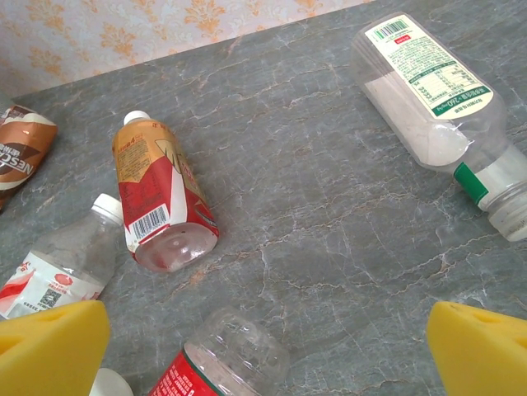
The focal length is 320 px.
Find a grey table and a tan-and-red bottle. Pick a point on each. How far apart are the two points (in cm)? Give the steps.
Grey table: pixel (329, 223), depth ≈ 27.0 cm
Tan-and-red bottle: pixel (160, 194), depth ≈ 25.4 cm
Gap in the image plane ≈ 13.9 cm
Depth gap = 27.0 - 25.4 = 1.6 cm
Straight-line distance = √(gap in the image plane² + depth gap²) = √(13.9² + 1.6²) = 14.0 cm
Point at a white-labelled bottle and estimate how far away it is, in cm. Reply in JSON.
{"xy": [432, 91], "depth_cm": 22.8}
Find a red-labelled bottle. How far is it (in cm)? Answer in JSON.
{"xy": [226, 359], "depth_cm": 18.8}
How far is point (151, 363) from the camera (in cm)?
25.4
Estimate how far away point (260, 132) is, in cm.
34.6
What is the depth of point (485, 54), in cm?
31.1
